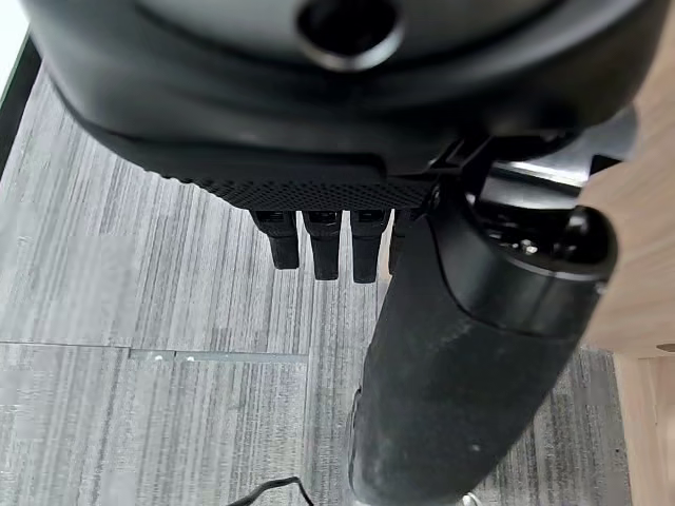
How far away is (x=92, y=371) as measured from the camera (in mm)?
516

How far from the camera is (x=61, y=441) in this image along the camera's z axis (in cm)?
49.0

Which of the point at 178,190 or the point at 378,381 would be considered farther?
the point at 178,190

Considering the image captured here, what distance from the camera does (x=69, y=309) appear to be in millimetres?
539

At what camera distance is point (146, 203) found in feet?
1.976

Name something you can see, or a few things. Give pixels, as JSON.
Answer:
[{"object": "floor", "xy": [136, 274]}]

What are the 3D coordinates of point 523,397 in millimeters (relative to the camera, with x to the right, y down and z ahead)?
(33, 26, 62)

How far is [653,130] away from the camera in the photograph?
152 mm

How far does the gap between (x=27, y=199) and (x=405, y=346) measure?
0.821 meters

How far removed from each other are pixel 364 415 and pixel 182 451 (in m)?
0.558

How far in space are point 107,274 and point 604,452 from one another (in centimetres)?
86.2

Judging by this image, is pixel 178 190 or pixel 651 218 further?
pixel 178 190

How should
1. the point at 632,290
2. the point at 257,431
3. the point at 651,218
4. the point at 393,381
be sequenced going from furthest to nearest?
the point at 257,431
the point at 632,290
the point at 651,218
the point at 393,381

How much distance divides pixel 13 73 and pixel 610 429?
4.335 feet

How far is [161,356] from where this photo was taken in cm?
52.9

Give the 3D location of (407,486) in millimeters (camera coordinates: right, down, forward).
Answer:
(14, 56, 81)

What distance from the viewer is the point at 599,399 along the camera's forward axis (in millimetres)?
502

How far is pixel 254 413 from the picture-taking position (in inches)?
20.23
